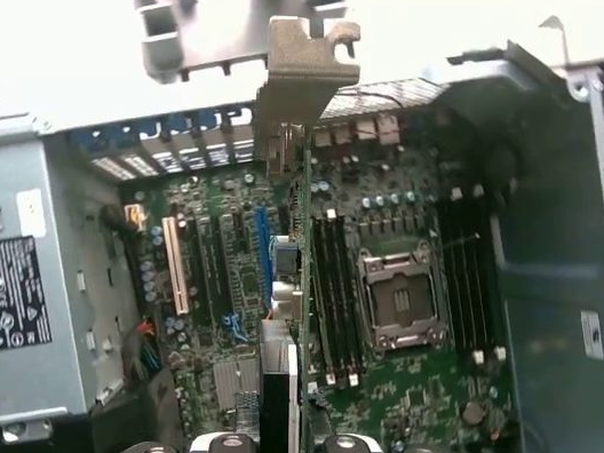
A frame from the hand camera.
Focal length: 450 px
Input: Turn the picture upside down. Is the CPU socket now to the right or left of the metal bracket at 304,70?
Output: left
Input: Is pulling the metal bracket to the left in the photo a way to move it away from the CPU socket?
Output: yes
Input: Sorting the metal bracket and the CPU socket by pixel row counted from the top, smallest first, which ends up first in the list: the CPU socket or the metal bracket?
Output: the metal bracket
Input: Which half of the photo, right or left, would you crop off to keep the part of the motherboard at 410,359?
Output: left
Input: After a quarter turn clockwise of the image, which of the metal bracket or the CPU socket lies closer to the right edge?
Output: the metal bracket
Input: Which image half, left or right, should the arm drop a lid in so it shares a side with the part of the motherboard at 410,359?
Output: right
